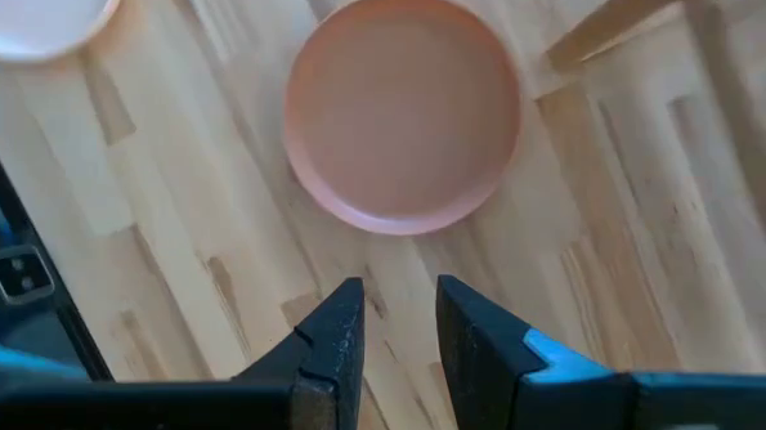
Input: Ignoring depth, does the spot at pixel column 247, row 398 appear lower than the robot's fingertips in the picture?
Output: Yes.
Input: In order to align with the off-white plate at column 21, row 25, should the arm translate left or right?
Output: Left.
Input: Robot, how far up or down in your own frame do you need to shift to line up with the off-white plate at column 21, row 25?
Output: 92 millimetres up.
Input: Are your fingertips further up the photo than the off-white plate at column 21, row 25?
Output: No.
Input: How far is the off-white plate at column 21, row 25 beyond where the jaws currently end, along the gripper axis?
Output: 302 millimetres.
